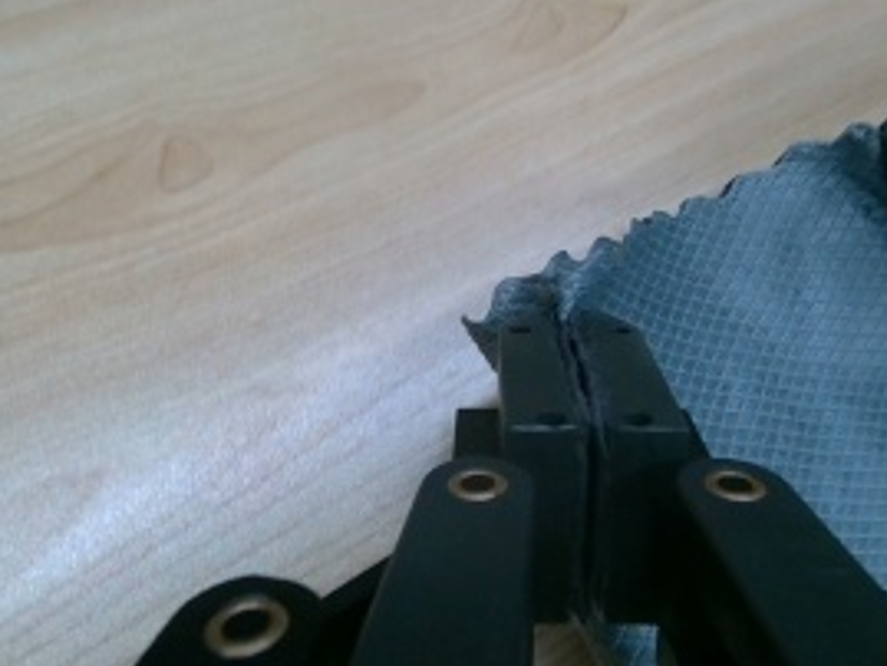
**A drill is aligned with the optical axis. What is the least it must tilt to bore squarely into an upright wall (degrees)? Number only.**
62

